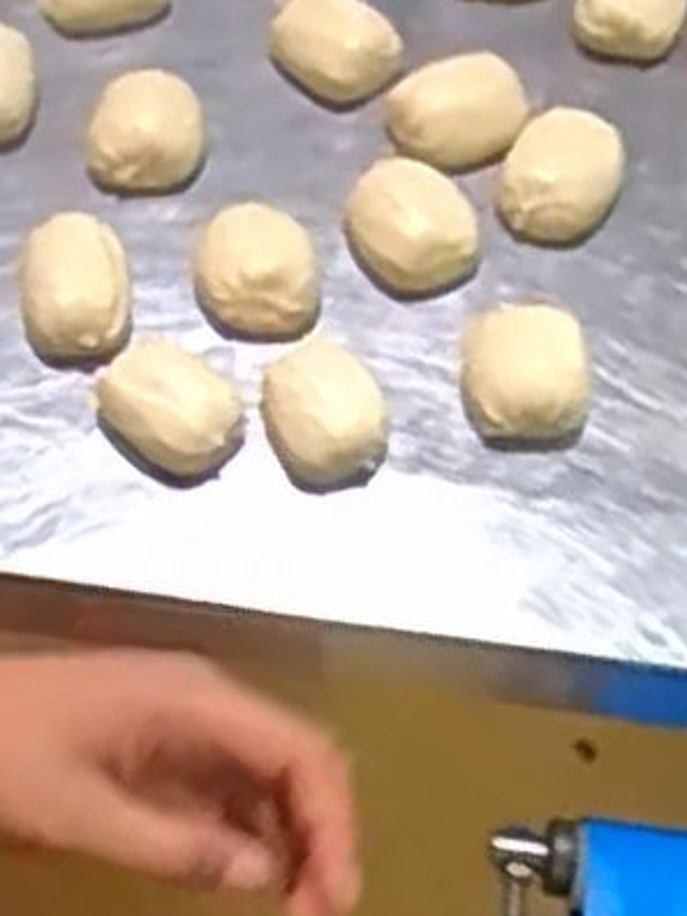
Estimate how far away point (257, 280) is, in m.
0.711
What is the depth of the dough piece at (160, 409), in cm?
69.1
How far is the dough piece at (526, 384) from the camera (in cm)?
69.5
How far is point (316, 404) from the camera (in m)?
0.671
